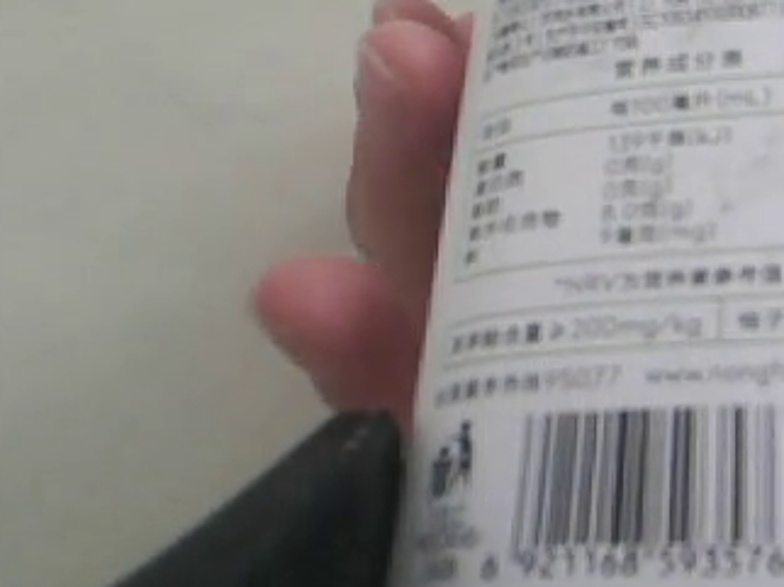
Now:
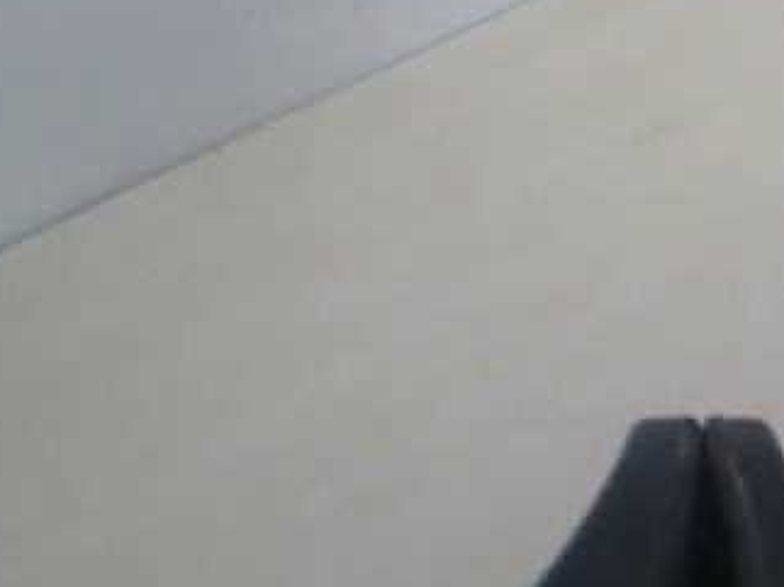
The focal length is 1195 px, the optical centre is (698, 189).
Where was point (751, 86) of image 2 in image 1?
out of view
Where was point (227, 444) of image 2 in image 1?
out of view
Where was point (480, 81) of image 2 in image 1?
out of view
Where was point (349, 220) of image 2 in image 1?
out of view
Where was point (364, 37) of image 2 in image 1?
out of view
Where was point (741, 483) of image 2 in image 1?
on the gripper
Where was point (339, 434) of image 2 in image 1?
out of view
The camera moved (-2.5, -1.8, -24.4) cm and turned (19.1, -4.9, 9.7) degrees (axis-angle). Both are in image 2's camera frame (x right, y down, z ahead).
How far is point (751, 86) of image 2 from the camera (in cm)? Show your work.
Match in image 1: out of view, so can't triangulate
Depth ≈ 65.6 cm
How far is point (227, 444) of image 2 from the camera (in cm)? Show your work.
Match in image 1: out of view, so can't triangulate
Depth ≈ 47.9 cm
